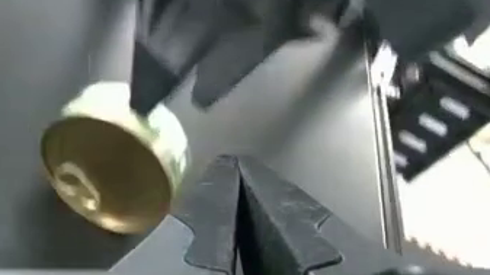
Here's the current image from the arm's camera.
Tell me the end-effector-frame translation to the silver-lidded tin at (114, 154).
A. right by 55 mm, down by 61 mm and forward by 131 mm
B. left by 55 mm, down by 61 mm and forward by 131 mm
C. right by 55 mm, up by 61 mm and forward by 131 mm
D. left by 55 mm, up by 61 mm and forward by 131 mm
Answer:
B.
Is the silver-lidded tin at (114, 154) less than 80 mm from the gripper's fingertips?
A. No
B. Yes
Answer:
A.
